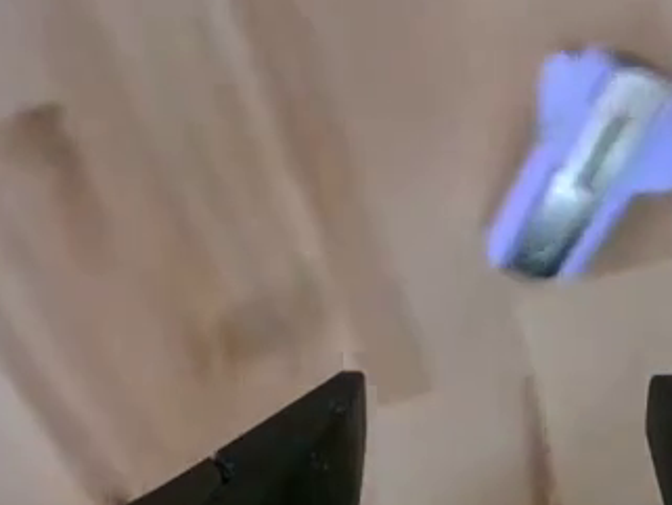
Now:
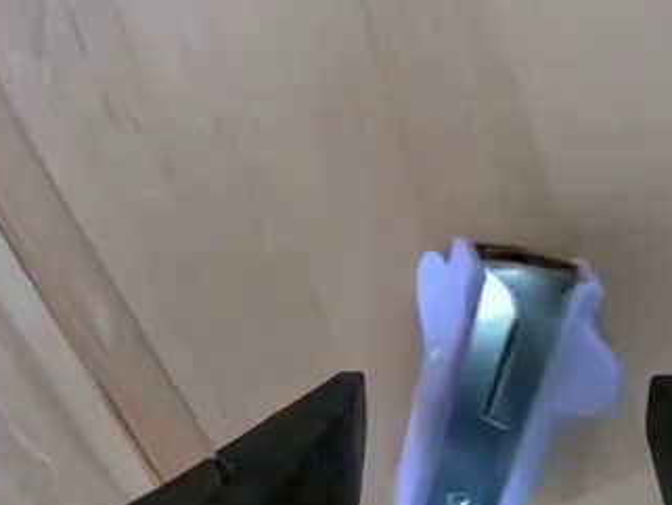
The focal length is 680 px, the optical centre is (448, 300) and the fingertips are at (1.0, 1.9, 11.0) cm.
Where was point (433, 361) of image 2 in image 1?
[545, 139]
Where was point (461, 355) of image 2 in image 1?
[573, 134]
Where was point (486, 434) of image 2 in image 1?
[574, 202]
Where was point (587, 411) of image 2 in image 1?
[661, 191]
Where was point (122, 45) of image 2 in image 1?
out of view
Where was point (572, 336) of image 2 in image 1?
[661, 133]
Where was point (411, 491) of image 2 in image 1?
[503, 237]
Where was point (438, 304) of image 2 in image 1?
[560, 93]
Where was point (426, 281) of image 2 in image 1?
[552, 77]
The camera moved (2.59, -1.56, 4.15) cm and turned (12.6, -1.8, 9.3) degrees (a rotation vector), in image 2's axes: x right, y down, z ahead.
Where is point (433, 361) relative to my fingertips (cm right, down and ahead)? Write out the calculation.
Same point in image 1: (545, 139)
Lens distortion: small
Without the rotation = (545, 139) rotated by (-12.6, 1.8, -9.3) degrees = (549, 276)
Parallax in x = 549 − 433 = 116 px
Pixels from centre = 549 − 448 = 101 px
Depth = (focal length × move right − pixels from centre × move ahead) / parallax = (680 × 2.59 − 101 × 4.15) / 116 = (1761.2 − 419.15) / 116 = 1342.05 / 116 = 11.6 cm
Right of the camera = (x − centre x) × depth / focal length = (433 − 448) × 11.6 / 680 = -0.3 cm
Down from the camera = (y − centre y) × depth / focal length = (361 − 300) × 11.6 / 680 = 1.0 cm
Offset = (right, down, depth) − fingertips = (-0.3, 1.0, 11.6) − (1.0, 1.9, 11.0) = (-1.3, -0.9, 0.6) cm
If I closed now, would that point be between the fingertips? maybe
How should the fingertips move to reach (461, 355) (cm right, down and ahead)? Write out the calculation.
Same point in image 1: (573, 134)
Lens distortion: small
Without the rotation = (573, 134) rotated by (-12.6, 1.8, -9.3) degrees = (575, 267)
Parallax in x = 575 − 461 = 114 px
Pixels from centre = 575 − 448 = 127 px
Depth = (focal length × move right − pixels from centre × move ahead) / parallax = (680 × 2.59 − 127 × 4.15) / 114 = (1761.2 − 527.05) / 114 = 1234.15 / 114 = 10.8 cm
Right of the camera = (x − centre x) × depth / focal length = (461 − 448) × 10.8 / 680 = 0.2 cm
Down from the camera = (y − centre y) × depth / focal length = (355 − 300) × 10.8 / 680 = 0.9 cm
Offset = (right, down, depth) − fingertips = (0.2, 0.9, 10.8) − (1.0, 1.9, 11.0) = (-0.8, -1.0, -0.2) cm
If I closed now, would that point be between the fingertips? maybe
